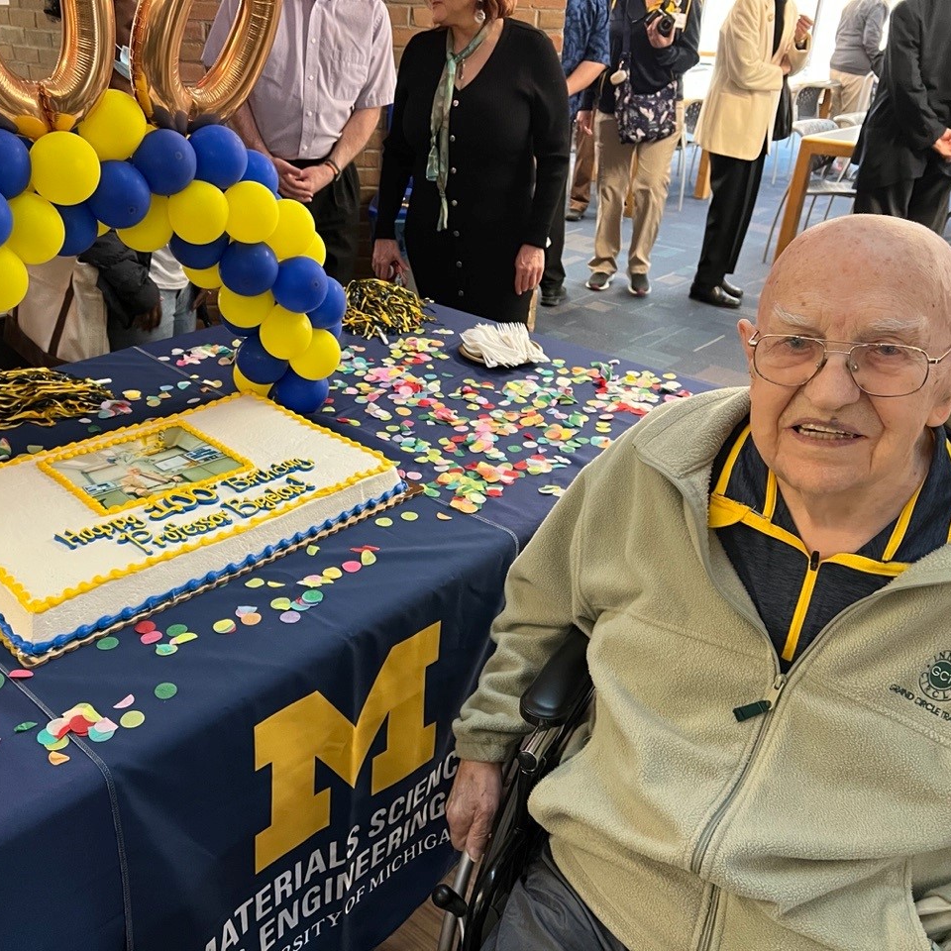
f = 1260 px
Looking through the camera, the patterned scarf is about two hundred forty-four centimetres away.
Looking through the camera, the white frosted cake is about one hundred forty-four centimetres away.
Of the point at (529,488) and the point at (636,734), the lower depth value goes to the point at (636,734).
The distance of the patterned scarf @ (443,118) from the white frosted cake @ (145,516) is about one hundred thirty-one centimetres.
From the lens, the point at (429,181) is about two hundred fifty-six centimetres away.
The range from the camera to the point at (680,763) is one hundred twenty-four centimetres.
